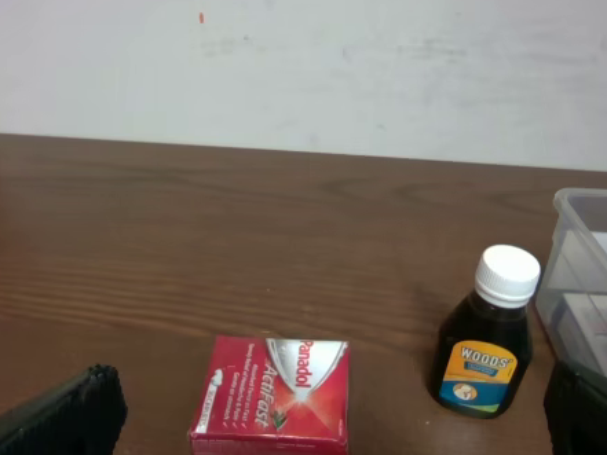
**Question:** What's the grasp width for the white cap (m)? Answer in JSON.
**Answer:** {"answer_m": 0.029}

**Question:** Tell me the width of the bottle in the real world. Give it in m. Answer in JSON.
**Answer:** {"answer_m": 0.049}

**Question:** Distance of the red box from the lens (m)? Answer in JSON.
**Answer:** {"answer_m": 0.238}

